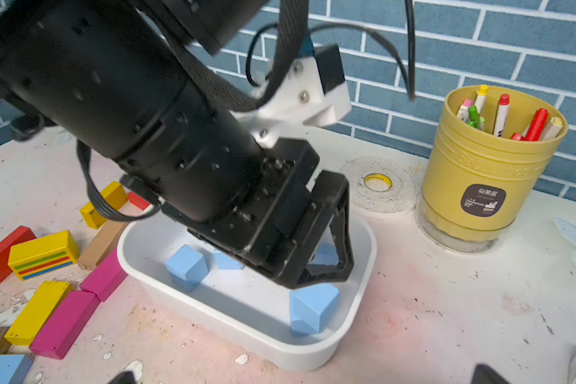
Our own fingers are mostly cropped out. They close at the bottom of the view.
In which lateral direction, left or right, does the white plastic oblong tray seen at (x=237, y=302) sit relative to the gripper?
Answer:
Left
Could you tell me how far to the left or right the light blue building block seen at (x=3, y=374) is from the fingers?
Answer:
0.261 m to the left
How far forward must the end effector still travel before its fingertips come level with the white plastic oblong tray?
Answer:
0.212 m
If we only count the gripper's forward direction, how far is the light blue building block seen at (x=3, y=374) from the fingertips?
Answer:
0.131 m
